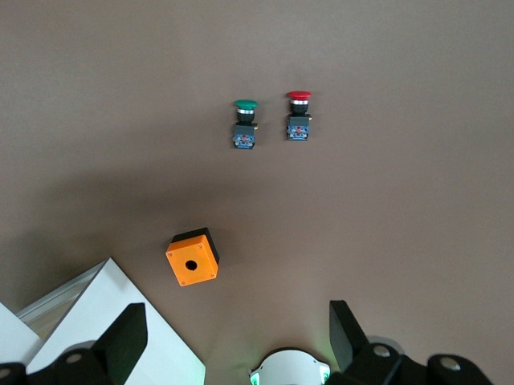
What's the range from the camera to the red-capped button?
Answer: 49.8 cm
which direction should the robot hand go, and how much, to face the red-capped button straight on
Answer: right by 7.6 cm, then up by 17.7 cm
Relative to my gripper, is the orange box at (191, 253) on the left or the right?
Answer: left
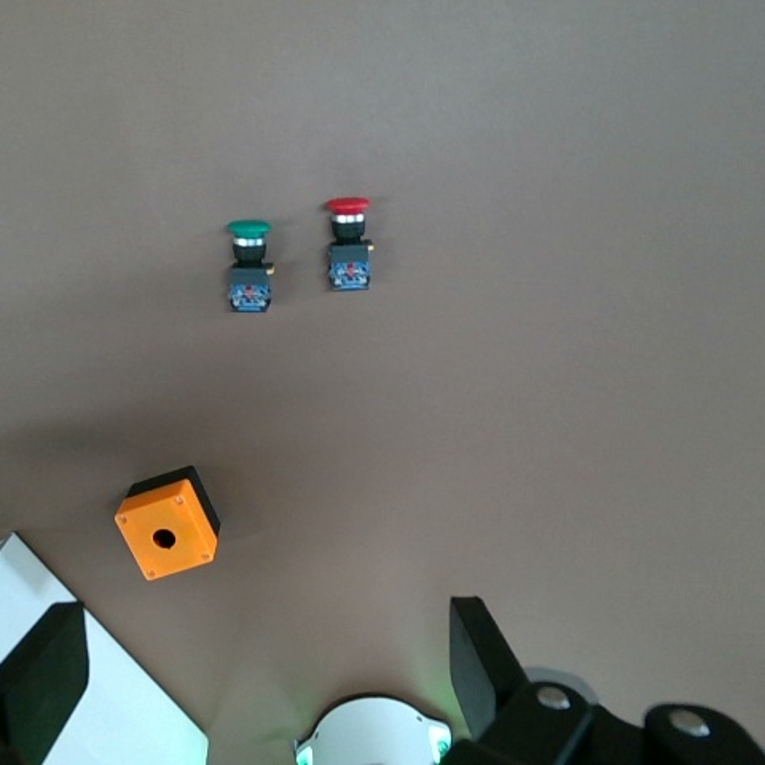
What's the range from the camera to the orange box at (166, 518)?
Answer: 58.3 cm
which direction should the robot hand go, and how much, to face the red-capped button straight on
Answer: right by 4.6 cm, then up by 16.9 cm
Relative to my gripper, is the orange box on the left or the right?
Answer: left
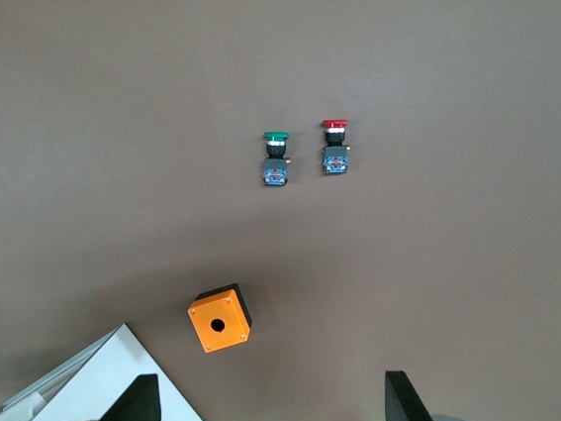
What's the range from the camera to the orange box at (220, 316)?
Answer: 58.8 cm
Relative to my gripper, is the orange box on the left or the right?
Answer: left
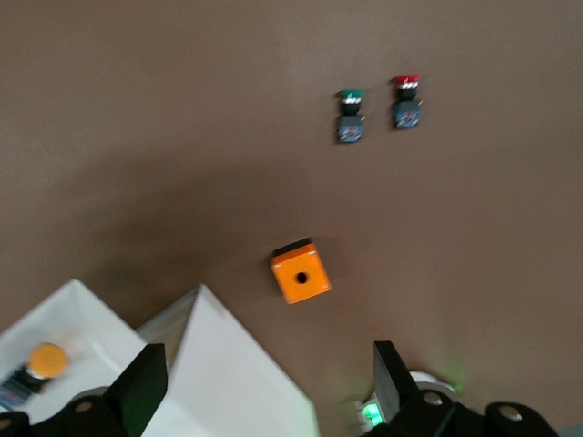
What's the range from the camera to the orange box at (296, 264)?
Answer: 57.0 cm
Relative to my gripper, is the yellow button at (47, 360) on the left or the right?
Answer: left
